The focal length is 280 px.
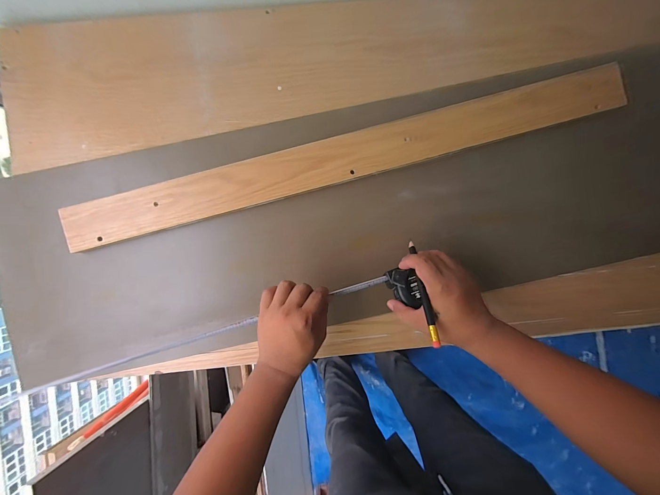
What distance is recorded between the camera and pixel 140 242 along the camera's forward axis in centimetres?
47.8

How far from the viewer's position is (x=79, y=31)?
46.2 cm

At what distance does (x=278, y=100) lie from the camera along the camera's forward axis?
47.6cm

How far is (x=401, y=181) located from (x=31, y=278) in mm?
654

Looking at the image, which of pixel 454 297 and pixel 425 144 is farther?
pixel 425 144

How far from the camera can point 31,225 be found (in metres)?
0.458

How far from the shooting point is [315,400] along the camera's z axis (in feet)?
3.573

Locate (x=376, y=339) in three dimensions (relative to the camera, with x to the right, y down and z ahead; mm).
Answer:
(82, 163, 496)

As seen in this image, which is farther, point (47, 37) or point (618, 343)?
point (618, 343)

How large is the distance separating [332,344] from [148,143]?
47.1cm

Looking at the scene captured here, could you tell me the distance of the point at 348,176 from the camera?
466 mm

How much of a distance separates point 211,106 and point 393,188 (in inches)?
13.59

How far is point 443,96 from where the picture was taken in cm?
50.1

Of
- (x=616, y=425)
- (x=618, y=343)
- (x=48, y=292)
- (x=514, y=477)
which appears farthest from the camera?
(x=618, y=343)

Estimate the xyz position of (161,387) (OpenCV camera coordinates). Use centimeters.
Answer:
(-45.8, 38.0, 75.8)

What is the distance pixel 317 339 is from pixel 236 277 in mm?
220

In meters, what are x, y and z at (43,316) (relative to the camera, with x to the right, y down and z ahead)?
(-0.515, 0.125, 0.500)

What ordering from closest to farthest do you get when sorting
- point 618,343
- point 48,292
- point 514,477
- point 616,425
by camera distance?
point 616,425, point 514,477, point 48,292, point 618,343

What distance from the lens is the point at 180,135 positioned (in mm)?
481

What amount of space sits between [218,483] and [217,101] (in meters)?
0.532

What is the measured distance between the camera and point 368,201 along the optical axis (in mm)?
508

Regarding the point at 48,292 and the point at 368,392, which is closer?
the point at 48,292

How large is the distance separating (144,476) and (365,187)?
878 millimetres
